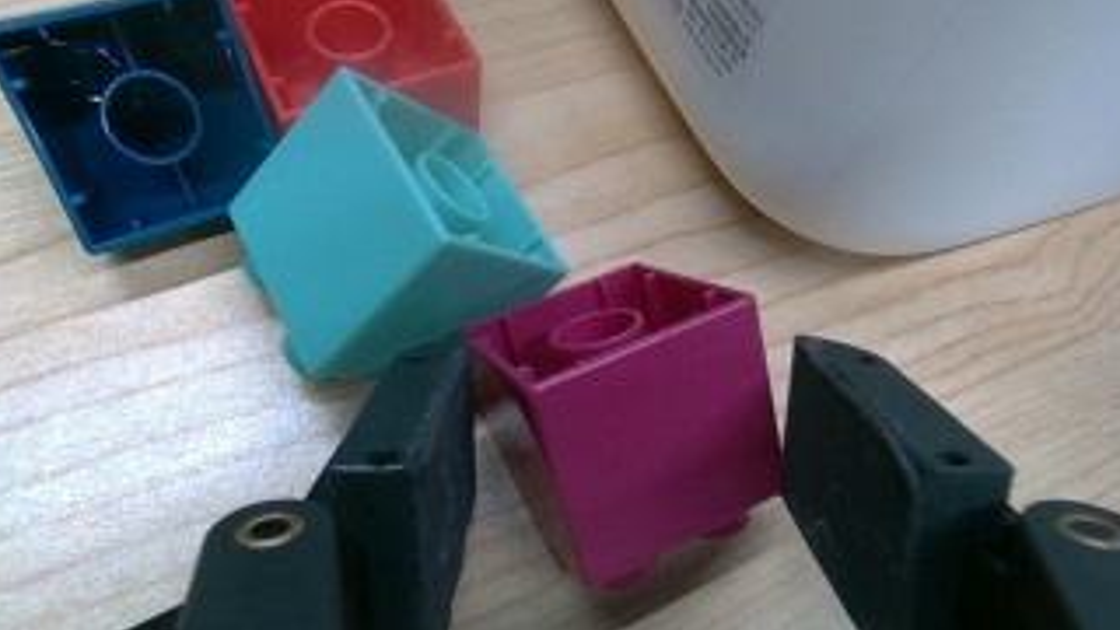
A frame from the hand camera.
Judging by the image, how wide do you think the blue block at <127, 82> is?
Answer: about 31 mm
